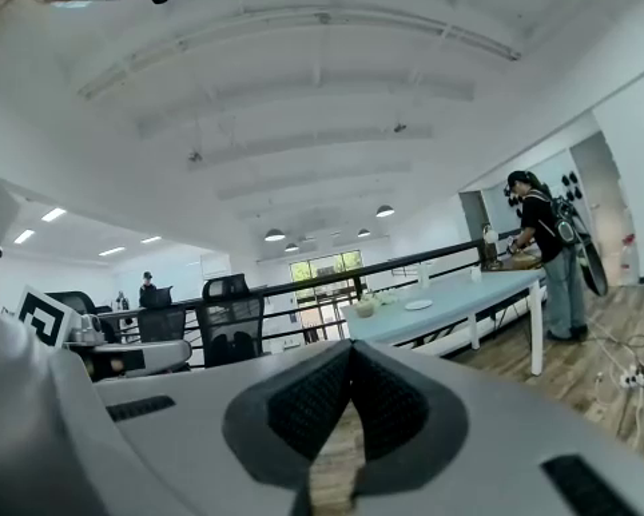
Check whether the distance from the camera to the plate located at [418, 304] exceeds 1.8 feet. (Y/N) Y.
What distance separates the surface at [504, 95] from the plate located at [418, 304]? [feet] 12 feet.
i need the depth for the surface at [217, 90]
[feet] 7 feet.
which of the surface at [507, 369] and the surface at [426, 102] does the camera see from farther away The surface at [426, 102].
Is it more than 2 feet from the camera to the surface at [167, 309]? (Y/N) Y.
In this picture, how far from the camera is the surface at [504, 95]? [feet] 6 feet.
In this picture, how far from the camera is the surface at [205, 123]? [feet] 9 feet.
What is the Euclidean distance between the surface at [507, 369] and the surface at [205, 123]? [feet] 15 feet.
